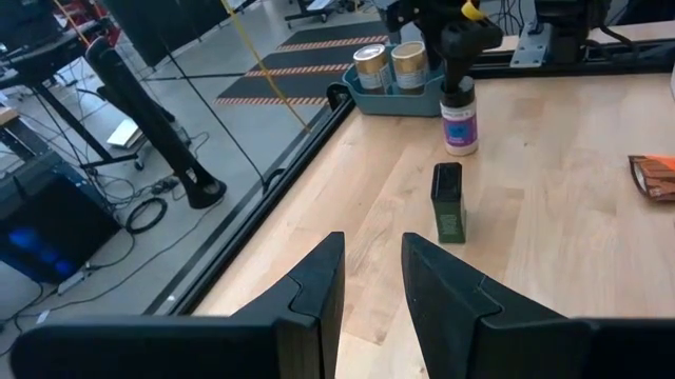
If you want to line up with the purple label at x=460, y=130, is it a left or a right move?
Right
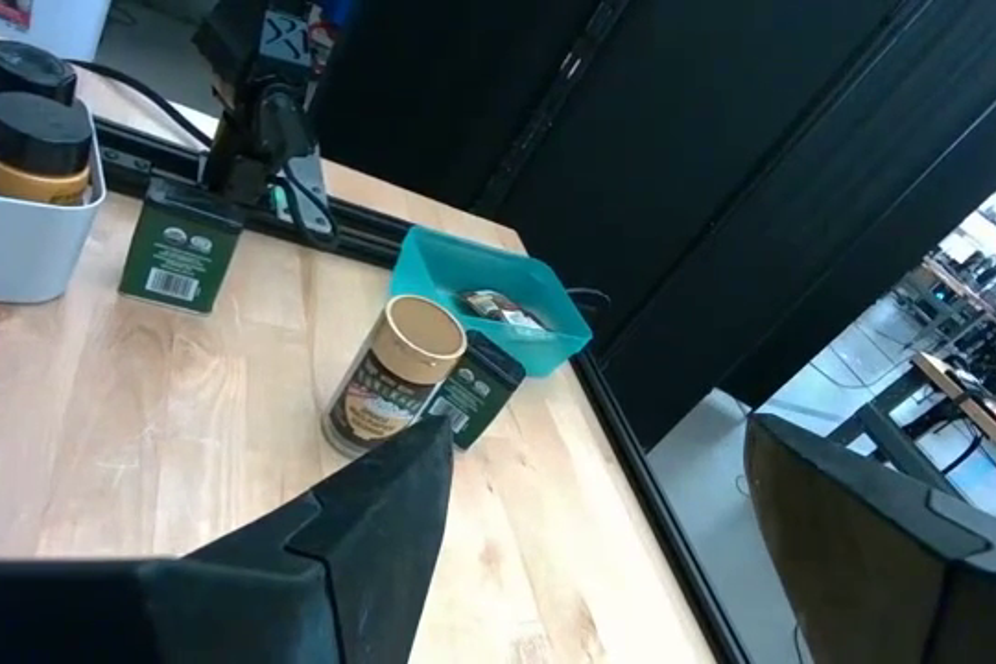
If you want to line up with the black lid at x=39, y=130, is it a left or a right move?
Left
